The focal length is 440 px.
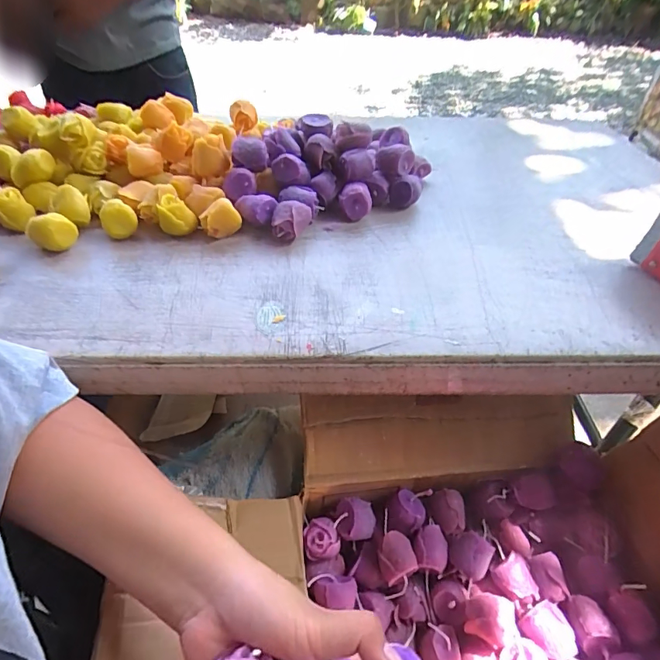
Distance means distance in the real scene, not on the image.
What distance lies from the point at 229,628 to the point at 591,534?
36.8 centimetres

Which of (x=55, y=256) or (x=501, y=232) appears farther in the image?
(x=501, y=232)

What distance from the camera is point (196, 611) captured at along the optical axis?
9.76 inches

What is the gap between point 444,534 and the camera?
443mm

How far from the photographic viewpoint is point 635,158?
0.658 metres

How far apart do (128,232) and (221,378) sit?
0.203m

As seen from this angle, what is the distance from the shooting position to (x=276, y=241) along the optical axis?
0.461 metres

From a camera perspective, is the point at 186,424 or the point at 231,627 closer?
the point at 231,627

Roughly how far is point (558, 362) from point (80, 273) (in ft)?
1.458

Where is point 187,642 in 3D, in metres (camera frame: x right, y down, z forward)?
(-0.080, 0.175, 0.244)

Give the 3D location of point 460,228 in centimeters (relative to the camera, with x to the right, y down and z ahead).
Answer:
(15.3, -11.9, 51.0)

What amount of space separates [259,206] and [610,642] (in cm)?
52.0

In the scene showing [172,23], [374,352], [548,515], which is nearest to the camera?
[374,352]

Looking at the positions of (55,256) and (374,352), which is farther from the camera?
(55,256)

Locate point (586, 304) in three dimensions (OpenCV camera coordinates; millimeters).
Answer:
(239, -24, 407)

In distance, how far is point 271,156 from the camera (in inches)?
20.52

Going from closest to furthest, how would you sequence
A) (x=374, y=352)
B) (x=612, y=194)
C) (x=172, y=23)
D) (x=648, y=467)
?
(x=374, y=352) < (x=648, y=467) < (x=612, y=194) < (x=172, y=23)

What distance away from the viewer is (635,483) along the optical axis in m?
0.422

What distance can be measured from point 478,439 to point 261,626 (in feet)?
0.983

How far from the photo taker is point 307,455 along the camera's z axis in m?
0.435

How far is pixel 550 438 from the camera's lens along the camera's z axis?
46.7 centimetres

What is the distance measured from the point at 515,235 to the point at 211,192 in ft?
1.112

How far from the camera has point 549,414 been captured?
46.9cm
